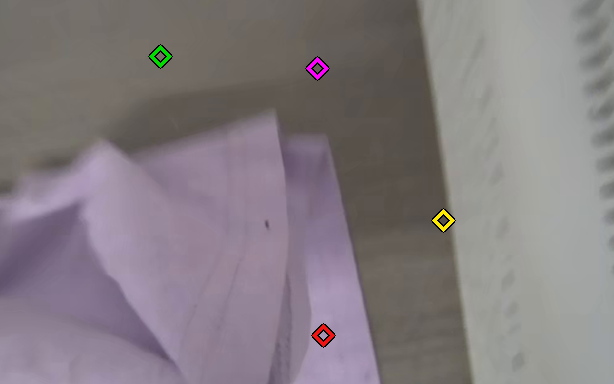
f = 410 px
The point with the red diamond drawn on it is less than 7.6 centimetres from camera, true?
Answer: nope
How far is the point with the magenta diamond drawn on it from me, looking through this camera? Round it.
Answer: 18 centimetres
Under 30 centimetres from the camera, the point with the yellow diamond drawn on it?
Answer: yep
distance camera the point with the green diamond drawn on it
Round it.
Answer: 17 centimetres
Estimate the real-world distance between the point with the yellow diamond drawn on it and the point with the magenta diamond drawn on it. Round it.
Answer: 8 centimetres
